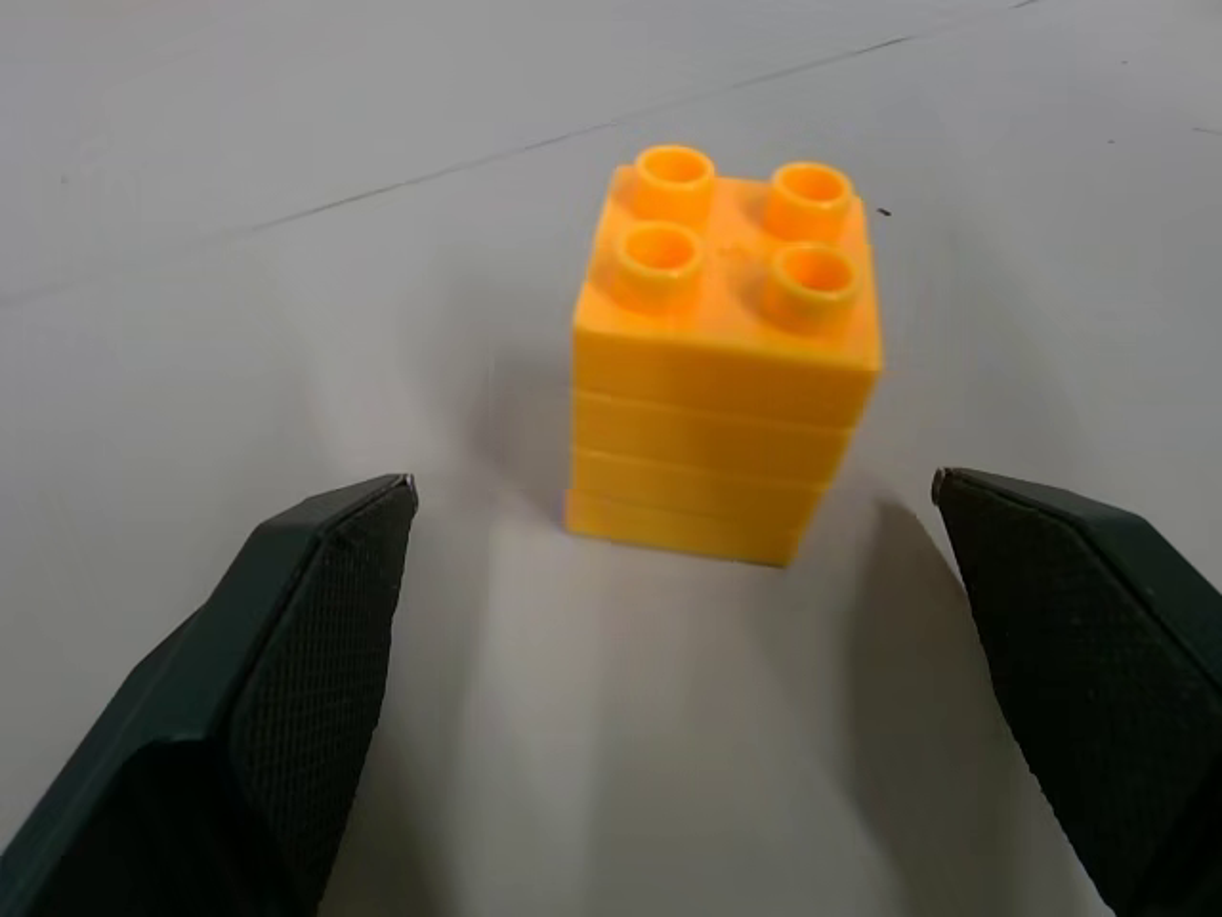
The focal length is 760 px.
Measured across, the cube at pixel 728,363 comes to 3.1 centimetres.
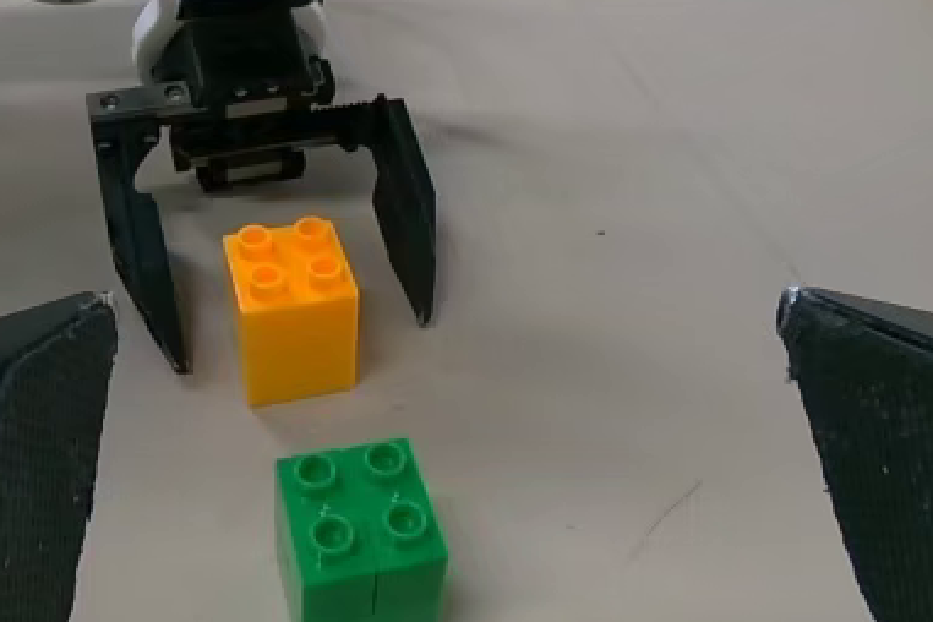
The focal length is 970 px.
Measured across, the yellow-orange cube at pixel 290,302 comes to 3.3 centimetres.
